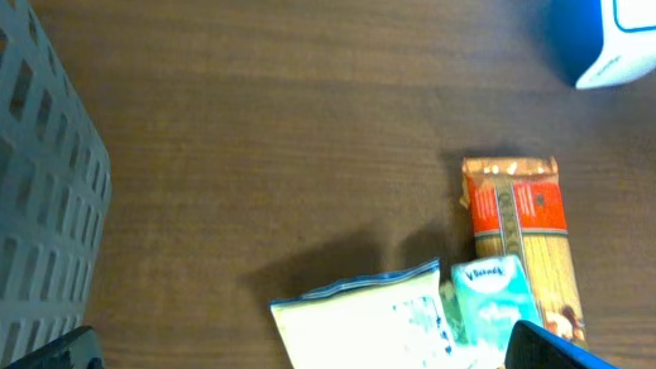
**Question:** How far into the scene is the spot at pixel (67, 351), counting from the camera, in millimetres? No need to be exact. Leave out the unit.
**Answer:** 78

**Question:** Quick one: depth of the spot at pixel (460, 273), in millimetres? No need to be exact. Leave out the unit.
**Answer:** 331

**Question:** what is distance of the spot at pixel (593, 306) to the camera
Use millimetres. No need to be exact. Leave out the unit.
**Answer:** 381

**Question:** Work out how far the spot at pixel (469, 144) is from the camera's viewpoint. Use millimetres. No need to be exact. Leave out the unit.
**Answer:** 415

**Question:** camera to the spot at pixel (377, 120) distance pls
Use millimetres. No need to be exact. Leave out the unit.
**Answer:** 409

